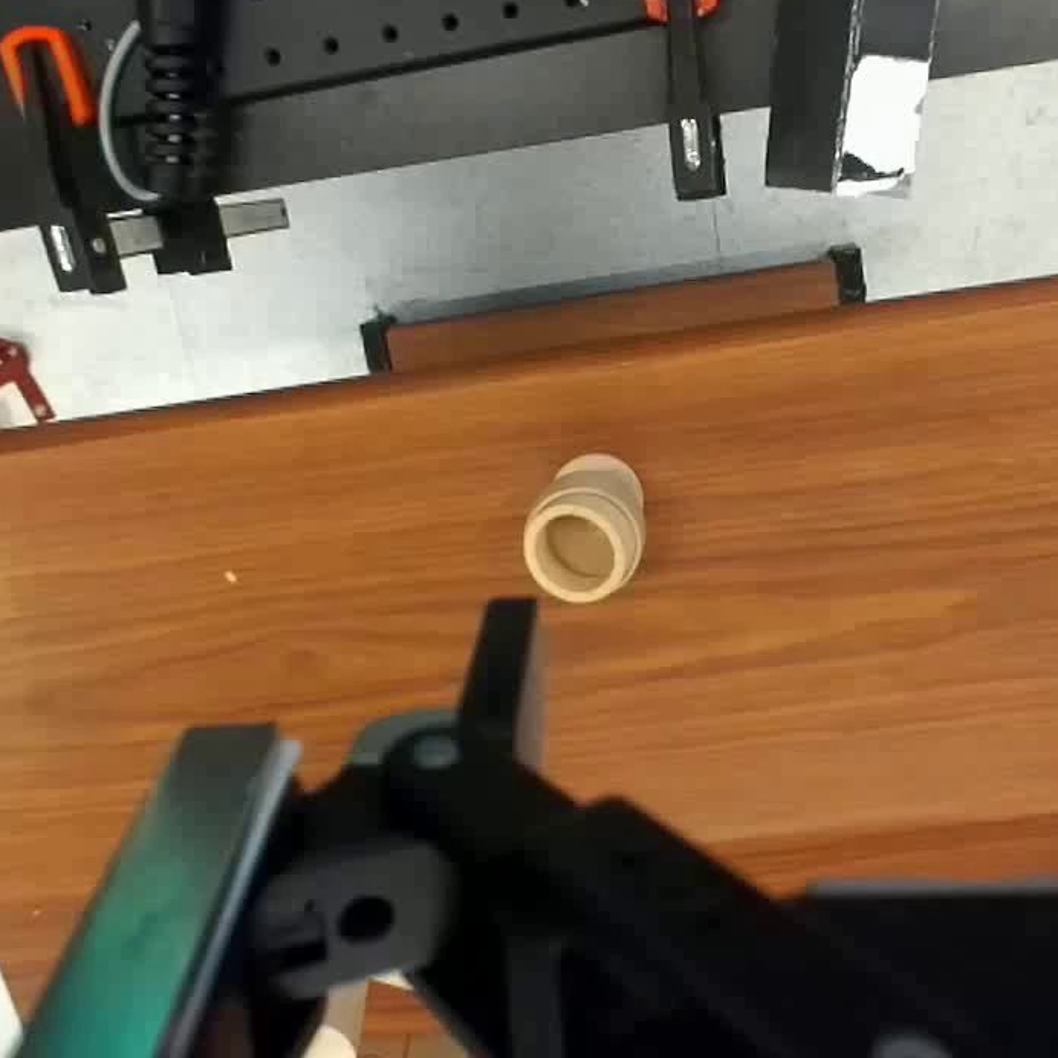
Question: What's the camera depth reading for the table at column 843, row 447? Report lengths in cm.
Answer: 47.1 centimeters

Question: 10 centimeters of clearance, enough for the cup at column 598, row 479?
Answer: yes

Question: How far is it from the table at column 843, row 447 over to the cup at column 598, row 479? Report lengths in cm.
Answer: 10.6 centimeters

